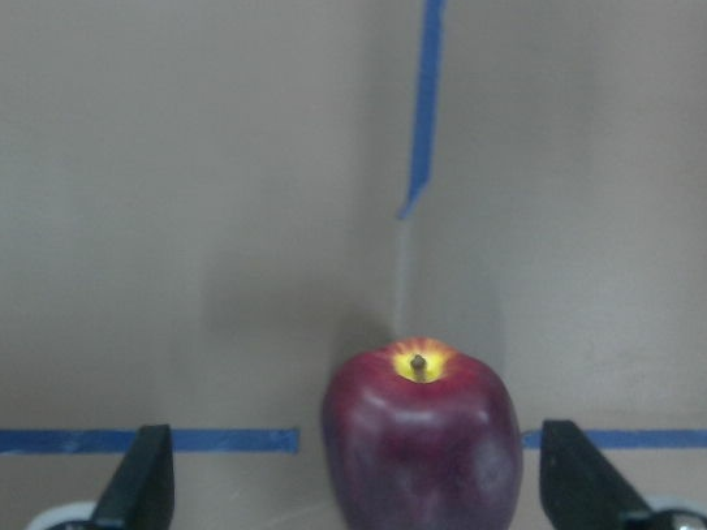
In the left-right direction, the red apple near <422, 439> is displaced from the claw by 35 millimeters right.
The remaining forward travel before the fingers are even with the red apple near <422, 439> is 85 millimeters.
